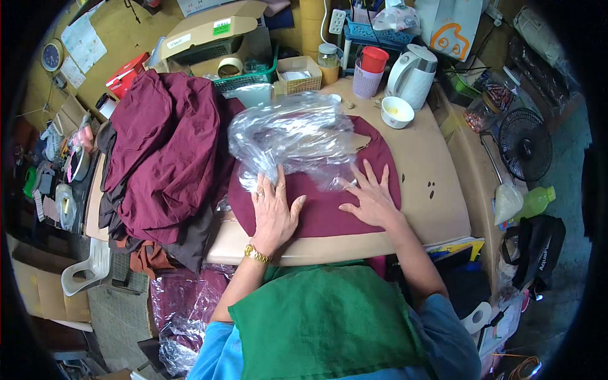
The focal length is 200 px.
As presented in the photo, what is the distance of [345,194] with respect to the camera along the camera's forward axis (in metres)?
0.444

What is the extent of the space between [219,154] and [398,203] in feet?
1.457

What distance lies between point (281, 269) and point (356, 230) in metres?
0.228

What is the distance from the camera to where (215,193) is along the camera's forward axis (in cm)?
42.5

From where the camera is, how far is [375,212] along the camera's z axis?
0.402 m

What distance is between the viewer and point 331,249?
0.434m

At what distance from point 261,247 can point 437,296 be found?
34.8 centimetres

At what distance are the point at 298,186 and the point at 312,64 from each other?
0.452 metres

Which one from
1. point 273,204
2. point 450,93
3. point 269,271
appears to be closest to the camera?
point 273,204

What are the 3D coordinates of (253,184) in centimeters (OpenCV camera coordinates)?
(-9.9, -1.9, 39.7)

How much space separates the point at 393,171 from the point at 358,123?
15.5cm

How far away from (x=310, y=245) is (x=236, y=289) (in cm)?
19.4

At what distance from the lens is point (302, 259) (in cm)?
44.4

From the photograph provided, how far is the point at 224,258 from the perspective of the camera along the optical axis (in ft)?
1.375

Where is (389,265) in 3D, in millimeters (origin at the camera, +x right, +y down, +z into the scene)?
(307, 253, 593)

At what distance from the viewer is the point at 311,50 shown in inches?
24.05

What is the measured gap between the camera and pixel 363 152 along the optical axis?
466mm

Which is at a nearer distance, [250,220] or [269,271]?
[250,220]

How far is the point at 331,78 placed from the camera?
592 mm

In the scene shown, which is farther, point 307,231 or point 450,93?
point 450,93

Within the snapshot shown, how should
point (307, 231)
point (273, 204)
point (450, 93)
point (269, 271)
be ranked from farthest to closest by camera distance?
point (450, 93), point (269, 271), point (307, 231), point (273, 204)

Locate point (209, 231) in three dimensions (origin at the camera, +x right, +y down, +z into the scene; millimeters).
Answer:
(-207, 87, 401)

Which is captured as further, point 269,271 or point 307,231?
point 269,271
